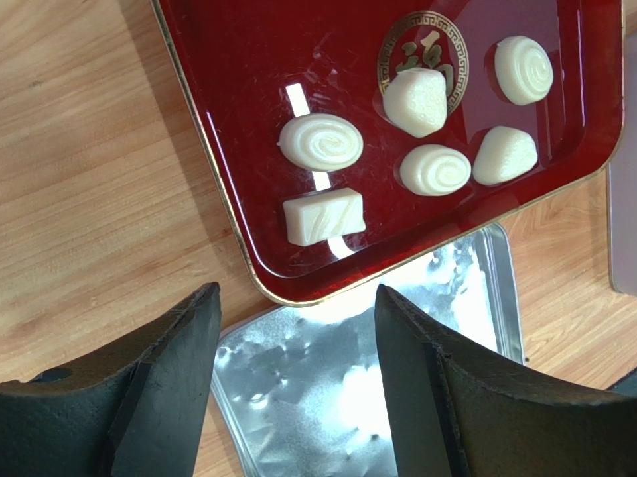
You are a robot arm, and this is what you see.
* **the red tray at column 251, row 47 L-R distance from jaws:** 0.021 m left
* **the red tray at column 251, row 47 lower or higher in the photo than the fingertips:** higher
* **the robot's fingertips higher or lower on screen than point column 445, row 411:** higher
